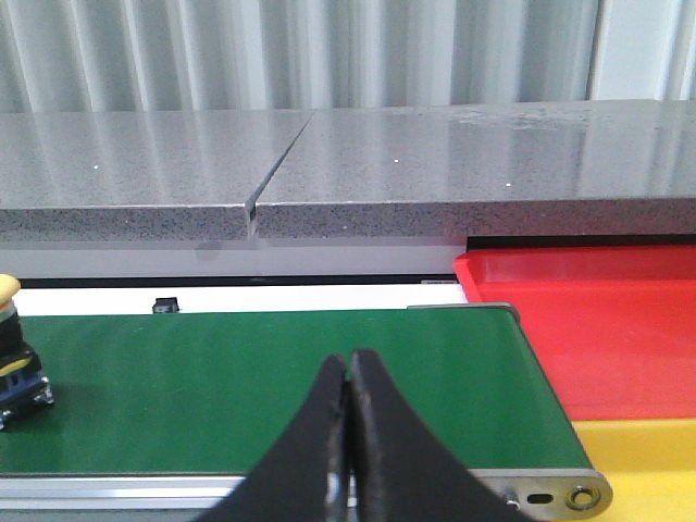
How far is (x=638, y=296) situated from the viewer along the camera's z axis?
1.657ft

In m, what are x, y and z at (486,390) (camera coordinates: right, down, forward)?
(0.074, 0.077, 0.291)

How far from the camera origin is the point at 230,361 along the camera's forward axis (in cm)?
32.4

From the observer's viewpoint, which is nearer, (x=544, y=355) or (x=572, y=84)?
(x=544, y=355)

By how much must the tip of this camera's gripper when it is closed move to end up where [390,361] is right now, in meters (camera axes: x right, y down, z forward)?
(0.023, 0.035, 0.201)

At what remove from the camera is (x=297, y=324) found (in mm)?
357

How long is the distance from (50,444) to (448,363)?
0.702 feet

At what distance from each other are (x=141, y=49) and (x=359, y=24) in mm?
398

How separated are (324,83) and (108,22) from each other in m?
0.404

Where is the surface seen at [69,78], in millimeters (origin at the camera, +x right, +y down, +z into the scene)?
(-539, -325, 1026)

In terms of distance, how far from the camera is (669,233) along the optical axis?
0.501 metres

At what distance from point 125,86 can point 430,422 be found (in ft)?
3.182

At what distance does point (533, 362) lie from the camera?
1.030ft

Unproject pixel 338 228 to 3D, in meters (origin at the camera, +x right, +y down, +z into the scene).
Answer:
(-0.013, -0.020, 0.524)

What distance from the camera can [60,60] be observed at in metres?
1.010

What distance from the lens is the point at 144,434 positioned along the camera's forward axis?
27.1cm

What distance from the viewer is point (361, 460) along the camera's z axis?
8.9cm

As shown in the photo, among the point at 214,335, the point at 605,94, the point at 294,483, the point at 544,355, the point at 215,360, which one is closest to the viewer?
the point at 294,483

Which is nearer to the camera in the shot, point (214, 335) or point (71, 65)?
point (214, 335)

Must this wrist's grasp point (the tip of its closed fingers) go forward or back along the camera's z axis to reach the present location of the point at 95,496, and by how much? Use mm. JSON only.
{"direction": "forward", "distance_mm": 131}

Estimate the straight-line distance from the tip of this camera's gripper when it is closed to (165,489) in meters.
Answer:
0.174

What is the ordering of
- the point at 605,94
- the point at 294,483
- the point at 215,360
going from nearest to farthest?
the point at 294,483, the point at 215,360, the point at 605,94

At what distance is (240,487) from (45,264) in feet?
1.945

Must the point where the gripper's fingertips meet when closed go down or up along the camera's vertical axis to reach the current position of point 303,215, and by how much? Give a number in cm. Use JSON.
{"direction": "up", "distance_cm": 6.5}

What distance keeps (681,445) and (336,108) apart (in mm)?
837

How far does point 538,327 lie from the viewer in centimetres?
46.2

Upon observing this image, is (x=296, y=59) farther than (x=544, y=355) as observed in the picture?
Yes
